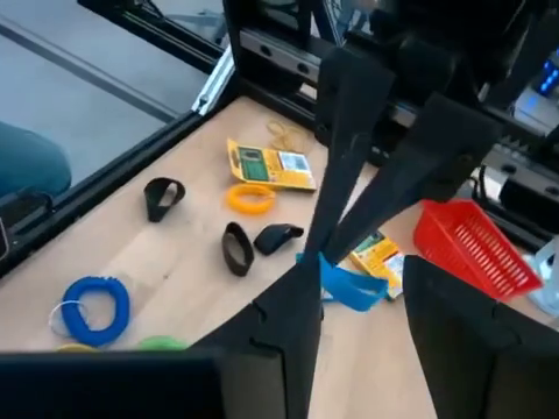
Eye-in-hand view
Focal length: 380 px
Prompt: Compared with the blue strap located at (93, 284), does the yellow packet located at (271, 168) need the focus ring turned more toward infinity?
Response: yes

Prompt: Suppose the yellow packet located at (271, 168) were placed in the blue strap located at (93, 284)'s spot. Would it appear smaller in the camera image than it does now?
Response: no

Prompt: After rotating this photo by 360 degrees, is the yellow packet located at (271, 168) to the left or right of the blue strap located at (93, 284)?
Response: right

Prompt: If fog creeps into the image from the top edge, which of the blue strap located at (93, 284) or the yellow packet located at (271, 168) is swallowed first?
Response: the yellow packet

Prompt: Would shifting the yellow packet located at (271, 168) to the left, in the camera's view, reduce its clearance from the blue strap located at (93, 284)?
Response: yes

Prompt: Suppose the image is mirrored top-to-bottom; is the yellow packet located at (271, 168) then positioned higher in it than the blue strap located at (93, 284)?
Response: no

